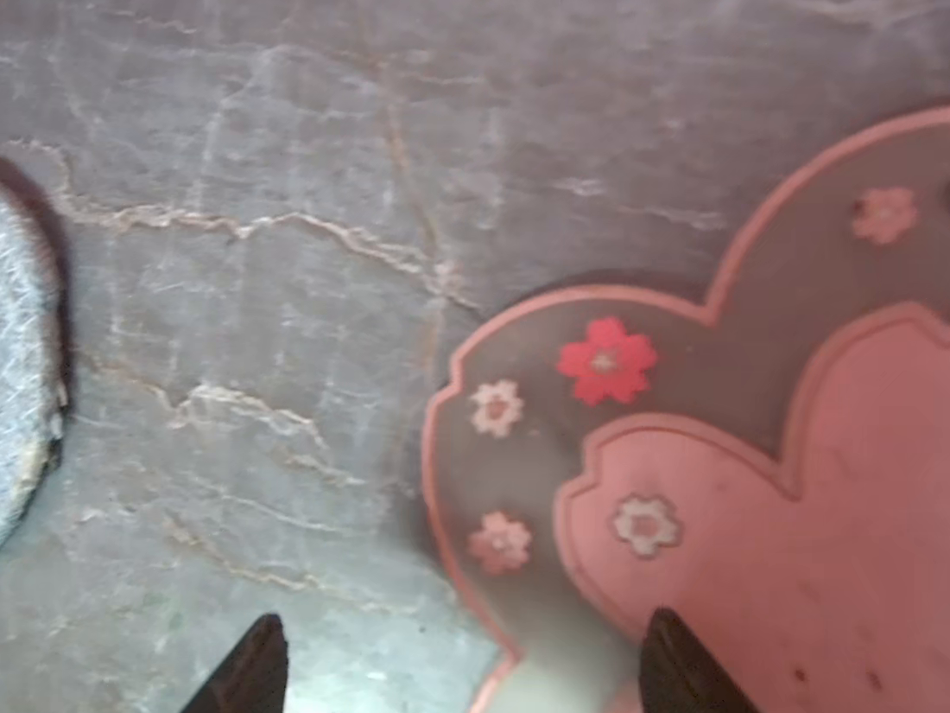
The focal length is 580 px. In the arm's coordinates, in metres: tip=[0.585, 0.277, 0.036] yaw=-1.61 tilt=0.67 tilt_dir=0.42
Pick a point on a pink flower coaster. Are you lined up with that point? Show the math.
Pink flower coaster: pixel (894, 518)
Spot straight below the gripper: (481, 626)
Error right in the picture ≈ 0.065 m
Error up in the picture ≈ 0.023 m
Picture right, in the arm's axes = (cos(yaw), sin(yaw)) = (cos(-1.61), sin(-1.61)) = (-0.039, -0.999)
Picture up, in the arm's axes = (-sin(yaw), cos(yaw)) = (0.999, -0.039)
Move = error right × picture right + error up × picture up = 0.065 × (-0.039, -0.999) + 0.023 × (0.999, -0.039) = (0.020, -0.066) m
Goal = tip + move = (0.585, 0.277) + (0.020, -0.066) = (0.605, 0.211) m
Distance to move = √(0.020² + (-0.066)²) = 0.069 m
Lined up (within 0.02 m)? 0.069 ≥ 0.02, so no
